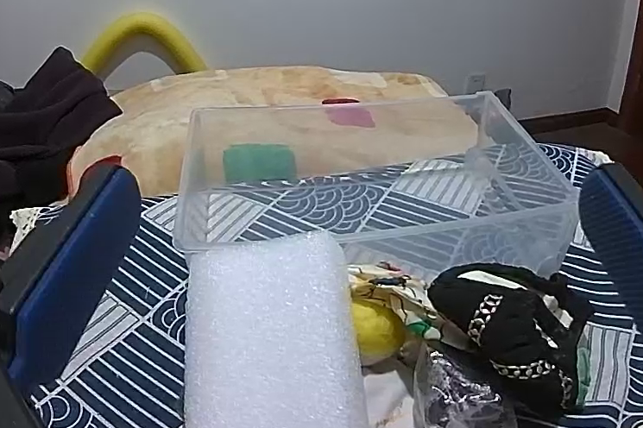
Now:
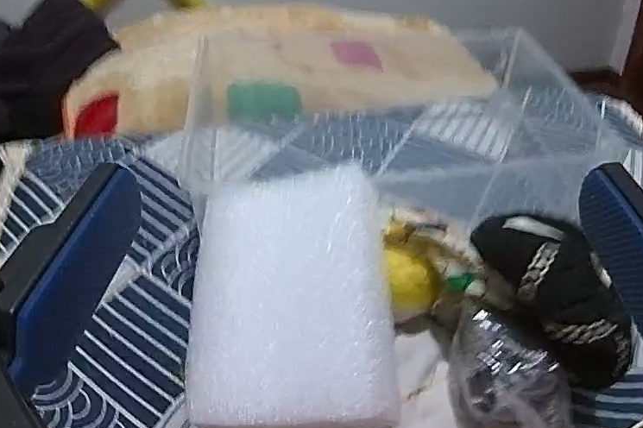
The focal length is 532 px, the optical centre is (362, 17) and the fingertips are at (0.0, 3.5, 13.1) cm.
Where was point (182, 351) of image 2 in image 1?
[180, 390]
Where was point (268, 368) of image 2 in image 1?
[252, 404]
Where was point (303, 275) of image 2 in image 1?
[280, 324]
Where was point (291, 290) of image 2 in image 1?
[270, 337]
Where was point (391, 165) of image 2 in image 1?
[369, 223]
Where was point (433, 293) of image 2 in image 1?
[398, 340]
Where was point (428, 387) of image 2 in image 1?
[395, 418]
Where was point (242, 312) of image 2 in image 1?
[228, 355]
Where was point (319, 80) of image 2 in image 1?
[315, 141]
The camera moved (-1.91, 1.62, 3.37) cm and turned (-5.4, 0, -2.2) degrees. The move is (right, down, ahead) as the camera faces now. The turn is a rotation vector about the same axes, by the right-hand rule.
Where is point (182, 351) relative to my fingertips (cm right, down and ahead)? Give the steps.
Match in image 1: (180, 390)
Lens distortion: too large to triangulate
Depth by eye ~ 21.3 cm
Right of the camera ~ -8.9 cm
Down from the camera ~ 16.5 cm
From the fingertips = (right, down, depth) - fingertips = (-8.9, 16.5, 21.3) - (0.0, 3.5, 13.1) = (-8.9, 13.0, 8.2) cm
Between the fingers? no
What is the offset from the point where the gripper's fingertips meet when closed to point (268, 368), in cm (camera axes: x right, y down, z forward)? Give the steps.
Match in image 1: (252, 404)
Lens distortion: too large to triangulate
Depth by eye ~ 15.8 cm
Right of the camera ~ -3.4 cm
Down from the camera ~ 12.6 cm
From the fingertips = (right, down, depth) - fingertips = (-3.4, 12.6, 15.8) - (0.0, 3.5, 13.1) = (-3.4, 9.1, 2.7) cm
Between the fingers? no
